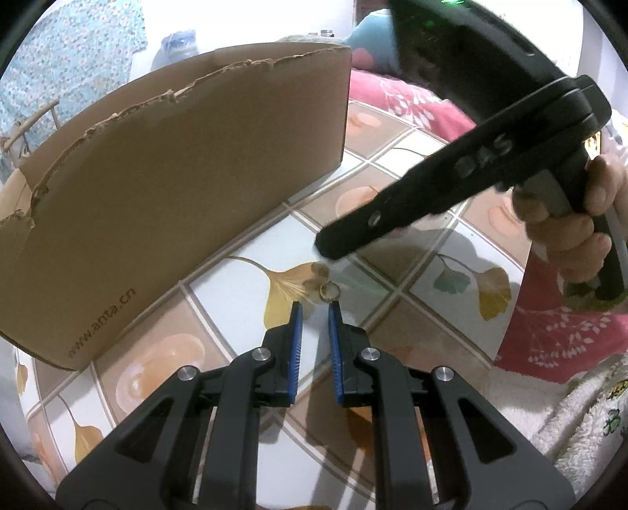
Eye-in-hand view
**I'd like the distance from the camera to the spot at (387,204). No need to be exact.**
About 9cm from the camera.

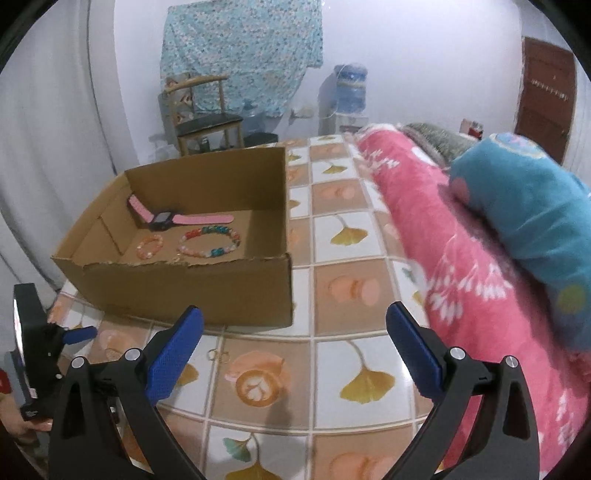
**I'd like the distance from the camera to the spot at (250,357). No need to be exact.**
About 21cm from the camera.

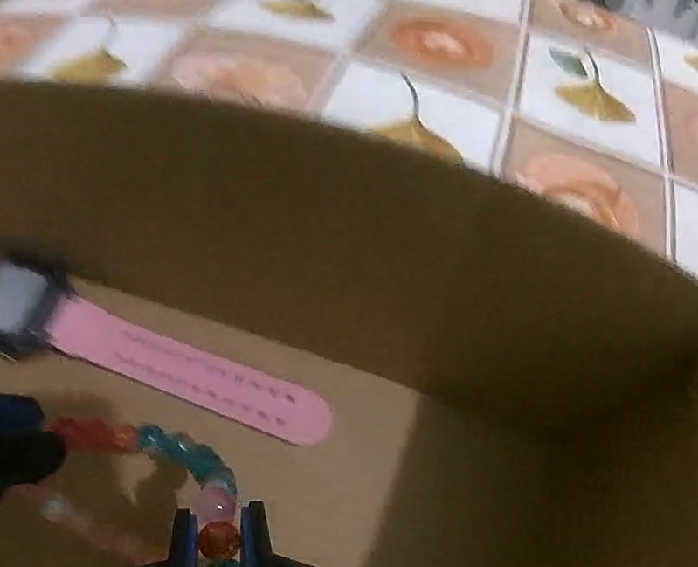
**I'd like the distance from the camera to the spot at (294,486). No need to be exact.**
About 18cm from the camera.

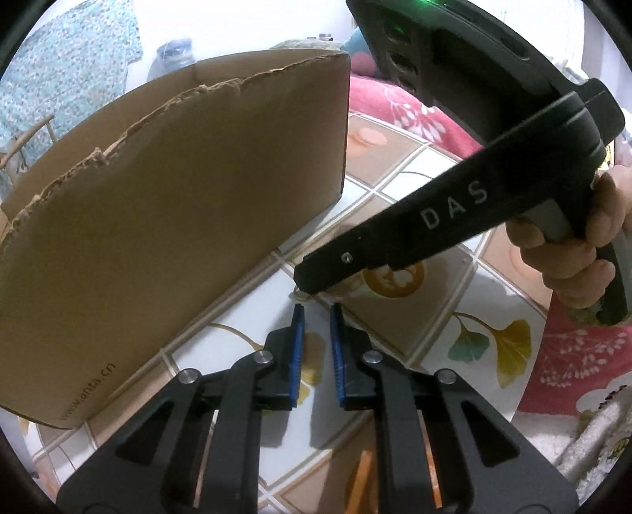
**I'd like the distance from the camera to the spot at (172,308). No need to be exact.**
About 11cm from the camera.

